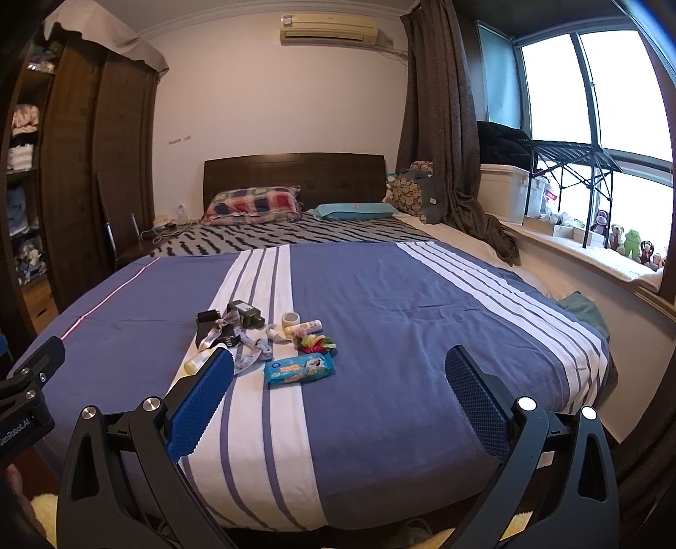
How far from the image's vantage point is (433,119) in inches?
56.69

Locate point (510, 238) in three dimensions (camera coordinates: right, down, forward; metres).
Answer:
(0.862, -0.199, 1.083)

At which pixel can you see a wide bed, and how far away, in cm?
[380,338], 44.0 cm

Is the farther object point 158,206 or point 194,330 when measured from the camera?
point 158,206

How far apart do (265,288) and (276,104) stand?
1.833 m

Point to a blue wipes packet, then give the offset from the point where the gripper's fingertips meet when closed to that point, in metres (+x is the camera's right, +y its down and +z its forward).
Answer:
(300, 368), offset (-0.053, 0.089, 0.216)

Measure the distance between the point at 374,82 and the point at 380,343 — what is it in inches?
88.29

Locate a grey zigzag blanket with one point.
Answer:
(295,240)

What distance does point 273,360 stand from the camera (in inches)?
15.14

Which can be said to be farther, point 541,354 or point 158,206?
point 158,206

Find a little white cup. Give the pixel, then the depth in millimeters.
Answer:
(292, 318), 483 millimeters

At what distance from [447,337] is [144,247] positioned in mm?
1815

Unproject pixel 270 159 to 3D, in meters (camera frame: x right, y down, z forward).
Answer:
(-0.527, -0.932, 1.850)

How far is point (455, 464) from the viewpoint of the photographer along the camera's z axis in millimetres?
241

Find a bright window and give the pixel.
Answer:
(592,105)

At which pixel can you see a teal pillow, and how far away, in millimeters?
(355,209), 1686 millimeters

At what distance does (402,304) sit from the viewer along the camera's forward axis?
0.576 metres

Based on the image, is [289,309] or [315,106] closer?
[289,309]

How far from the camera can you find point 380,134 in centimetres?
194.1

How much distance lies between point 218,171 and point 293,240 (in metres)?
1.211

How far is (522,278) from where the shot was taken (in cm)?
77.7

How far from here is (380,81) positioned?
1755 mm

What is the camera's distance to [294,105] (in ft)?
5.796
